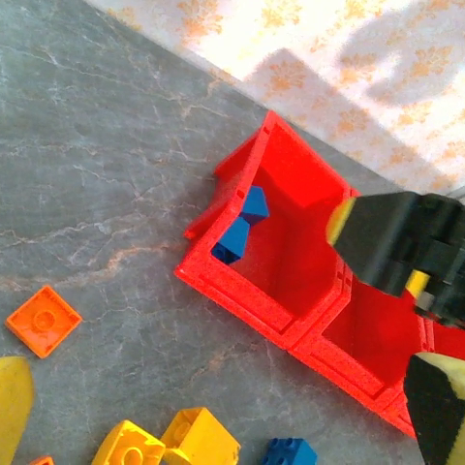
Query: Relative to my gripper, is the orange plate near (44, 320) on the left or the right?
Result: left
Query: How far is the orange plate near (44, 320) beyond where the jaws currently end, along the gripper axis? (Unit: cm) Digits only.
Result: 12
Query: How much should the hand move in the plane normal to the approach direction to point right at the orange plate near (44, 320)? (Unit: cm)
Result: 11 to the left and 8 down
